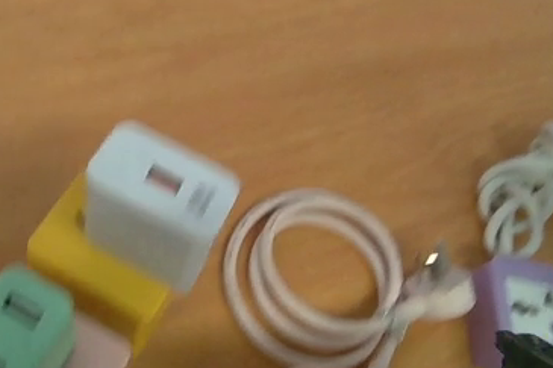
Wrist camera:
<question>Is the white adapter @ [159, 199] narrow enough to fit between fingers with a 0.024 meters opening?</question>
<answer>Nope</answer>
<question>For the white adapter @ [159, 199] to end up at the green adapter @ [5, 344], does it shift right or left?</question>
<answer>Left</answer>
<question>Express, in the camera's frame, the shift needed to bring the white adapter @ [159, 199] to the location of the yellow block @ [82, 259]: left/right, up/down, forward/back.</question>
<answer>Left 0.033 meters, down 0.026 meters, forward 0.034 meters</answer>
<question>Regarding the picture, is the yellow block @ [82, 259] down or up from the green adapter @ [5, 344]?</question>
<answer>Up</answer>
